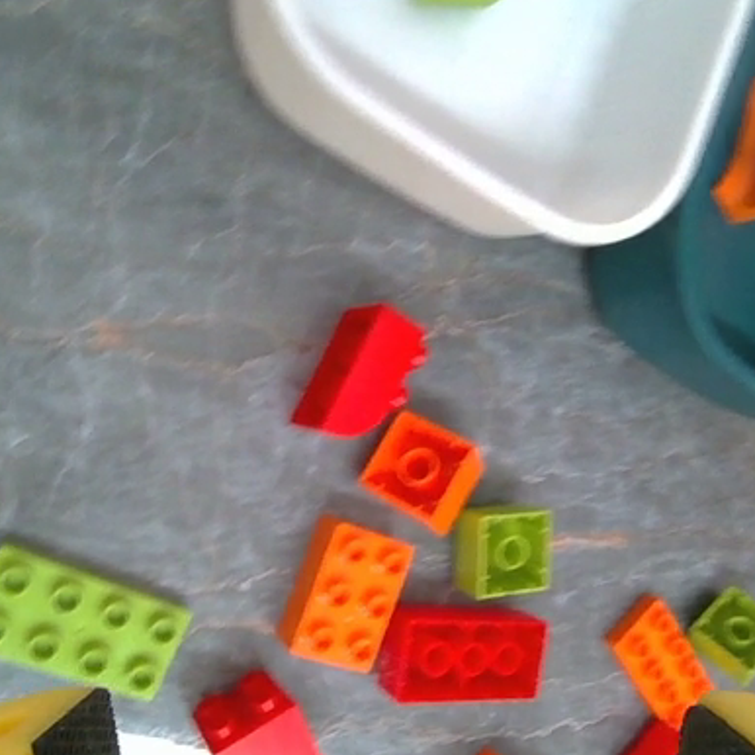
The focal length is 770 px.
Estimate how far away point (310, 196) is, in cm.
27.0
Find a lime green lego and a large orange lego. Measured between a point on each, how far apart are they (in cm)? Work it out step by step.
Lime green lego: at (42, 615), depth ≈ 23.5 cm
Large orange lego: at (355, 568), depth ≈ 26.9 cm
Gap across the image ≈ 9.5 cm
Depth gap = 26.9 - 23.5 = 3.4 cm
Straight-line distance = √(gap across the image² + depth gap²) = √(9.5² + 3.4²) = 10.1 cm
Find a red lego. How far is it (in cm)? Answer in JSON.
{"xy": [255, 732], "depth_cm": 24.5}
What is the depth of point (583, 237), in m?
0.24
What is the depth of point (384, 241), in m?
0.28
